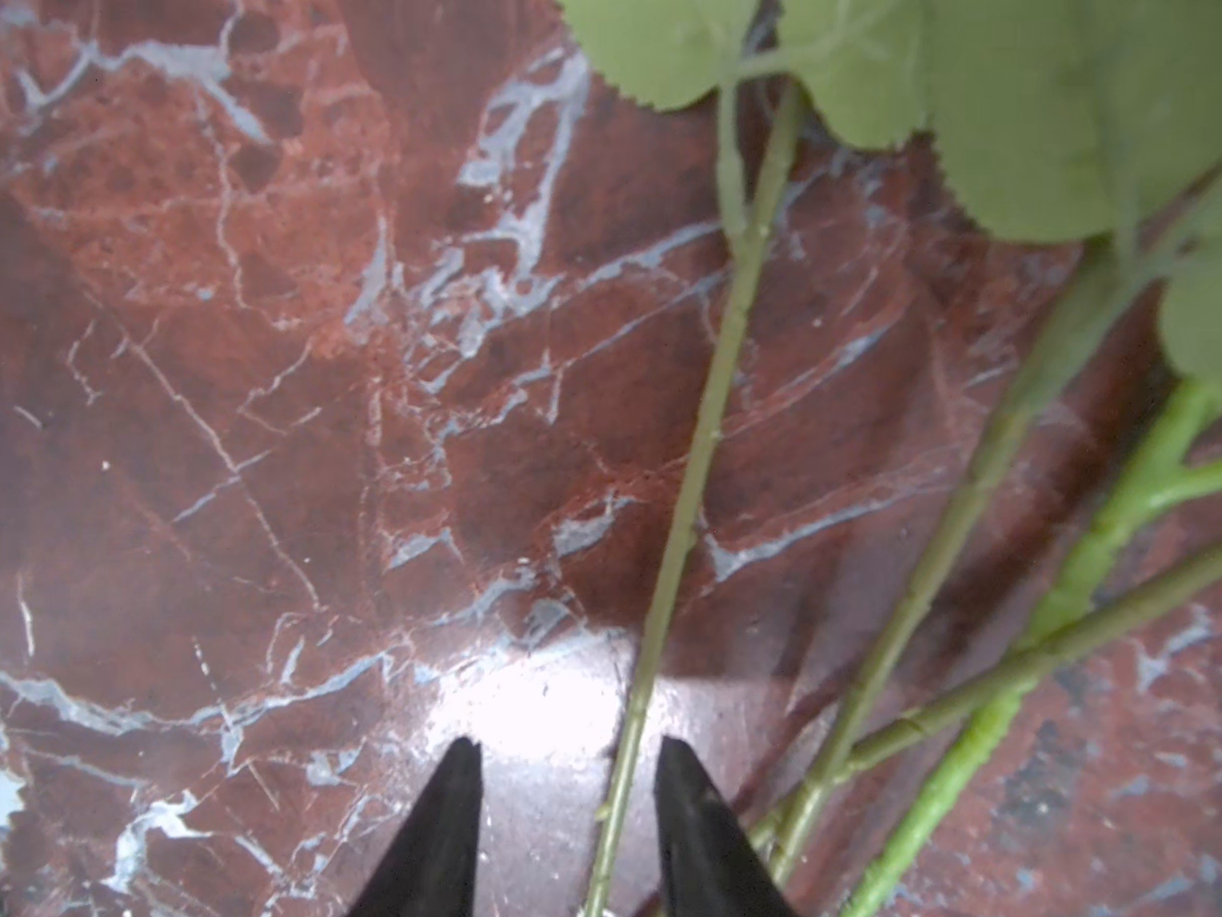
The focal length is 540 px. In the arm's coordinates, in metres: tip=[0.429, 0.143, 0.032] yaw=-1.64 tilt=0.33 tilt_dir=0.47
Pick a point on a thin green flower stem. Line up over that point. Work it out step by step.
Thin green flower stem: pixel (687, 502)
Where the gripper would land: (573, 691)
Gap right in the image: about 0.021 m
Gap up in the image: about 0.040 m
Image right, in the arm's axes = (cos(yaw), sin(yaw)) = (cos(-1.64), sin(-1.64)) = (-0.069, -0.998)
Image up, in the arm's axes = (-sin(yaw), cos(yaw)) = (0.998, -0.069)
Move = gap right * image right + gap up * image up = 0.021 * (-0.069, -0.998) + 0.040 * (0.998, -0.069) = (0.038, -0.024) m
New position = tip + move = (0.429, 0.143) + (0.038, -0.024) = (0.467, 0.119) m
Distance to move = sqrt(0.038^2 + (-0.024)^2) = 0.045 m
Lined up before the move (within 0.02 m)? 0.045 >= 0.02, so no
